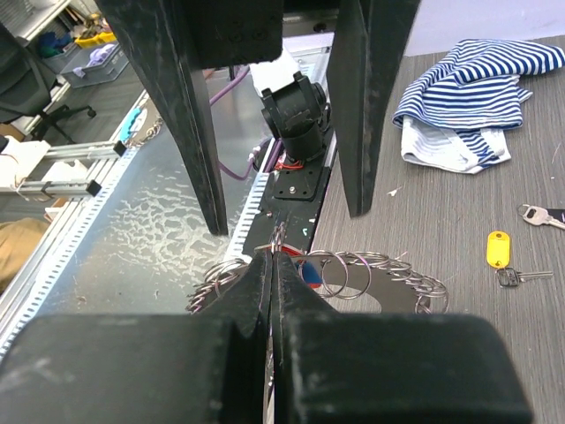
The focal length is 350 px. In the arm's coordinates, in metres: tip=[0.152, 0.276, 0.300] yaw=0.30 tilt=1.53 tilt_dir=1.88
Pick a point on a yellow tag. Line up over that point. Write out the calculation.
Yellow tag: pixel (499, 240)
Spot straight below the gripper: (355, 389)
Error right in the image: about 0.189 m
Error up in the image: about 0.146 m
Image right, in the arm's axes = (cos(yaw), sin(yaw)) = (cos(0.30), sin(0.30)) = (0.955, 0.296)
Image up, in the arm's axes = (-sin(yaw), cos(yaw)) = (-0.296, 0.955)
Move = error right * image right + error up * image up = 0.189 * (0.955, 0.296) + 0.146 * (-0.296, 0.955) = (0.137, 0.195) m
Goal = tip + move = (0.152, 0.276) + (0.137, 0.195) = (0.289, 0.471) m
Length of the move = sqrt(0.137^2 + 0.195^2) = 0.238 m
Lined up already (within 0.02 m)? 0.238 >= 0.02, so no
